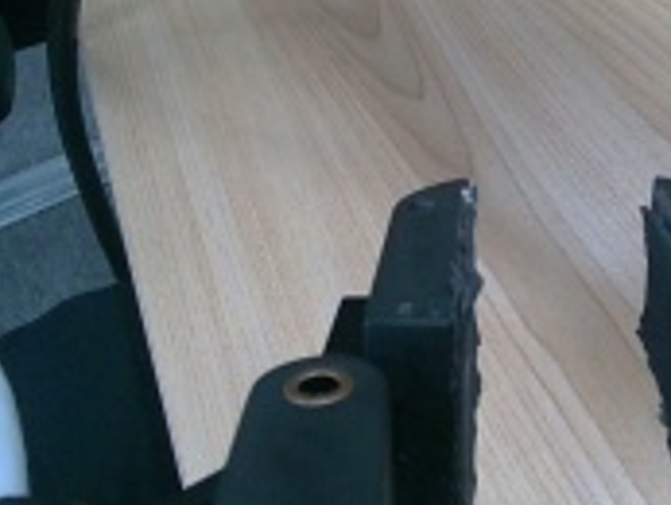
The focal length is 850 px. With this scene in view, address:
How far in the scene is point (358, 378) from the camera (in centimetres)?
7.3

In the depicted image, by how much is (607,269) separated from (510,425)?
0.159 feet

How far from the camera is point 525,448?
187 millimetres

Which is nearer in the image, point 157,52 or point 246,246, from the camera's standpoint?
point 246,246

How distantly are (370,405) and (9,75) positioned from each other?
376 mm

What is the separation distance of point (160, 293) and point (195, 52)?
4.37 inches

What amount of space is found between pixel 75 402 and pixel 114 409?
0.016 m

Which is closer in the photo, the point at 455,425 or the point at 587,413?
the point at 455,425

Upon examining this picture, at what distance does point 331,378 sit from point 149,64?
0.272 meters

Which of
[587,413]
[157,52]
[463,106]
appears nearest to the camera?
[587,413]

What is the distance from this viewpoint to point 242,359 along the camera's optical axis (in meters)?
0.227

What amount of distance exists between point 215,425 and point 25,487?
0.384 feet

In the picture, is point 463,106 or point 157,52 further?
point 157,52

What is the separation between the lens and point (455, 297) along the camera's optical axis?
0.261 ft

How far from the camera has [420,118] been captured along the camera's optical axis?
0.264m

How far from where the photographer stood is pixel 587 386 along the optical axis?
0.628 feet

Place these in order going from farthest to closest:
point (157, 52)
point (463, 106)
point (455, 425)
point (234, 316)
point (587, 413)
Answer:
point (157, 52) > point (463, 106) > point (234, 316) > point (587, 413) > point (455, 425)

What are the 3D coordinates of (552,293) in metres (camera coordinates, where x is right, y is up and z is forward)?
(0.055, -0.010, 0.210)

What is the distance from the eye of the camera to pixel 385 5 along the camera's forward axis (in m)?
0.307

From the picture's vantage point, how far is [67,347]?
35.5 cm

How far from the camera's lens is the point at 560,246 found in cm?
21.8

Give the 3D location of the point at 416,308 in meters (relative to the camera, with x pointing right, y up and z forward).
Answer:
(0.008, -0.005, 0.077)

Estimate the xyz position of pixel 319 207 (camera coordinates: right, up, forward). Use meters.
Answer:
(-0.003, 0.013, 0.253)
